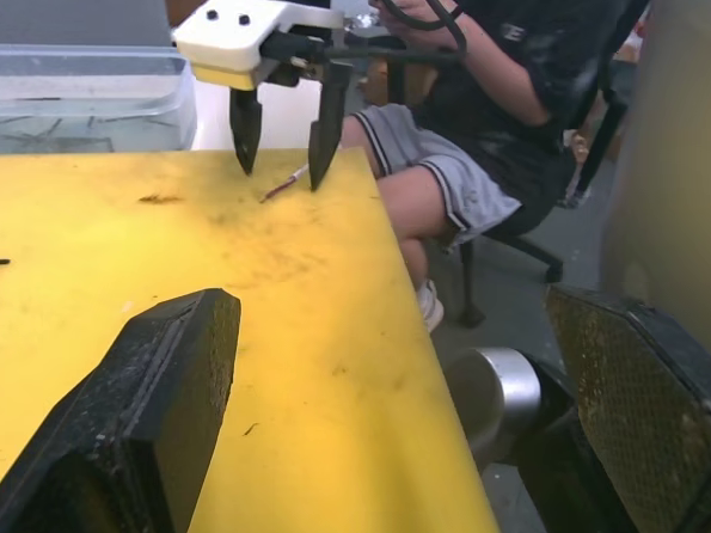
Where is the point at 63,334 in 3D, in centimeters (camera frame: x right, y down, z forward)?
(-14.8, 3.4, 23.4)

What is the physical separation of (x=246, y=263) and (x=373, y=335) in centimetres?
9.3

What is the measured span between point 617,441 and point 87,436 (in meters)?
0.078

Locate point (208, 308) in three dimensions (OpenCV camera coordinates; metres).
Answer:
(-0.026, 0.007, 0.081)

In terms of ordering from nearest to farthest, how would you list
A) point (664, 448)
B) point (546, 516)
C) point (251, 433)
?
1. point (664, 448)
2. point (251, 433)
3. point (546, 516)

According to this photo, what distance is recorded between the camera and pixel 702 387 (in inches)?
2.46

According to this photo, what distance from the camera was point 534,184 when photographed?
3.072ft

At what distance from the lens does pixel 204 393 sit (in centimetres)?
7.5

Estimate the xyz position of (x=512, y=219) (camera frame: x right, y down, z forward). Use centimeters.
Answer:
(31.2, -9.5, 94.2)

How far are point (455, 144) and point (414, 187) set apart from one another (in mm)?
149

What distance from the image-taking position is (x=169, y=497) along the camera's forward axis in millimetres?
61

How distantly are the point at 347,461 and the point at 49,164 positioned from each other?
13.29 inches

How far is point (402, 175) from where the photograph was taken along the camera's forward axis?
900mm

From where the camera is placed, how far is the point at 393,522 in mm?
174

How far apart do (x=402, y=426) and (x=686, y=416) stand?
15.2cm

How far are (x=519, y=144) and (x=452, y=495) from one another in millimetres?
874

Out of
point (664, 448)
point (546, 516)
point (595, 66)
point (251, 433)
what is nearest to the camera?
point (664, 448)

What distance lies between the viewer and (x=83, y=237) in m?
0.296

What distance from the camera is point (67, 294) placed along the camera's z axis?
0.256 metres

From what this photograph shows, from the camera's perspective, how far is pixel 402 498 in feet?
0.592

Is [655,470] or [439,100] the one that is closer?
[655,470]

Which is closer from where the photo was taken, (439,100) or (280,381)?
(280,381)

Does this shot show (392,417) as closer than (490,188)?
Yes
